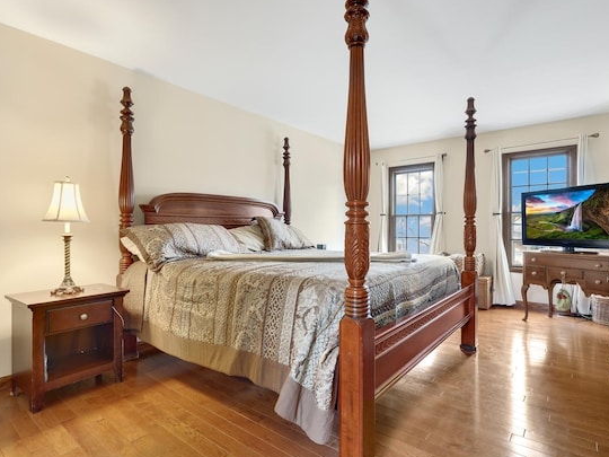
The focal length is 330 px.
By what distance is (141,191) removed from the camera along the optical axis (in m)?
3.13

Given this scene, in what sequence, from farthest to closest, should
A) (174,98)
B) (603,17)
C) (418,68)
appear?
(174,98)
(418,68)
(603,17)

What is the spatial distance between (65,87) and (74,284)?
5.06 ft

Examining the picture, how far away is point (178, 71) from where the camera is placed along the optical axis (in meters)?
3.07

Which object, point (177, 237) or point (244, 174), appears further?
point (244, 174)

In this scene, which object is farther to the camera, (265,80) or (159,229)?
(265,80)

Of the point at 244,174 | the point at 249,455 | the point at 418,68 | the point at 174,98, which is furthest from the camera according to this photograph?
the point at 244,174

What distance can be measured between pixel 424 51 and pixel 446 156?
2872 mm

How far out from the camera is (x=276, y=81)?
3.22m

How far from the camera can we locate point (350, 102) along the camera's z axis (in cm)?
144

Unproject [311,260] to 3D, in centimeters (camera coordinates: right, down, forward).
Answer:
(6, 24, 252)

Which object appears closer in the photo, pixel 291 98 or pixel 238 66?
pixel 238 66

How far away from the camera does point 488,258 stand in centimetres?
472

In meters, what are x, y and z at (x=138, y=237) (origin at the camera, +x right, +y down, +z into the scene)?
(-1.28, 0.07, 2.63)

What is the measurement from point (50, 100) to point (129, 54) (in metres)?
0.70

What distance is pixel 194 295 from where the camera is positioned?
2.19 meters

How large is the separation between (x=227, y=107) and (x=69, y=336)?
8.81 ft

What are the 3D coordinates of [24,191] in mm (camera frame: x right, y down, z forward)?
(-2031, -272, 2492)

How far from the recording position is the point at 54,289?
2422 mm

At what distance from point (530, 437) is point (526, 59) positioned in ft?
9.05

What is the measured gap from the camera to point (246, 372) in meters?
1.87

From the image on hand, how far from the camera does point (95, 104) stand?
284cm

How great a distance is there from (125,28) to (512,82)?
132 inches
